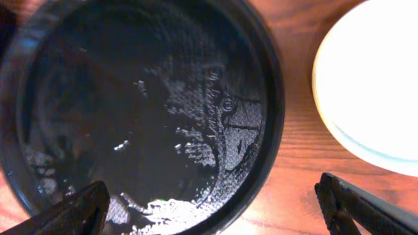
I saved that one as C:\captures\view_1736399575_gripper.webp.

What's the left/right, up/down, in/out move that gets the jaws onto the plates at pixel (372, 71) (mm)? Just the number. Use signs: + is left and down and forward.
[-184, -19, 164]
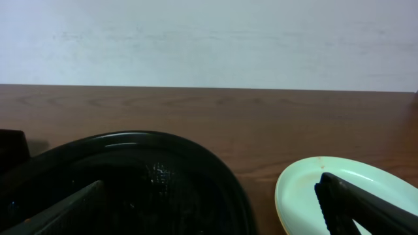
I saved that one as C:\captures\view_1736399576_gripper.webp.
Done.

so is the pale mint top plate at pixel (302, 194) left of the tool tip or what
no
